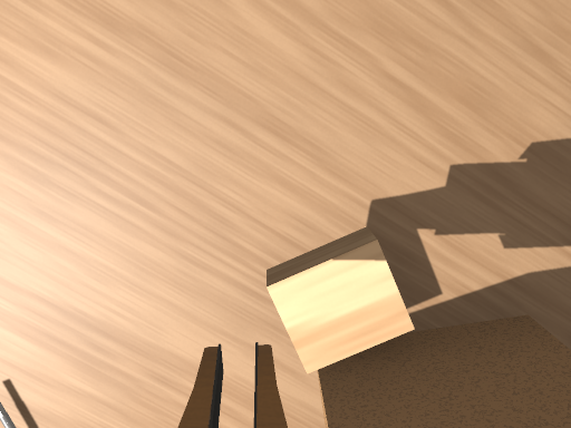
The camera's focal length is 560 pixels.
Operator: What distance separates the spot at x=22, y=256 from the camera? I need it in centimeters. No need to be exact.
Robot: 20
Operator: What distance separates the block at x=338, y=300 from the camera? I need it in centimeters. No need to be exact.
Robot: 18
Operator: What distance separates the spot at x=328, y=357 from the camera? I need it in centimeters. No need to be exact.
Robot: 19
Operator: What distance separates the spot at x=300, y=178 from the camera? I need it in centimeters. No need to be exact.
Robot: 19
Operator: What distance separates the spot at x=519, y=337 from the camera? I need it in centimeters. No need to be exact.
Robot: 19
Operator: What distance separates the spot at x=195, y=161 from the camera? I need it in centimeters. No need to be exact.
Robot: 19
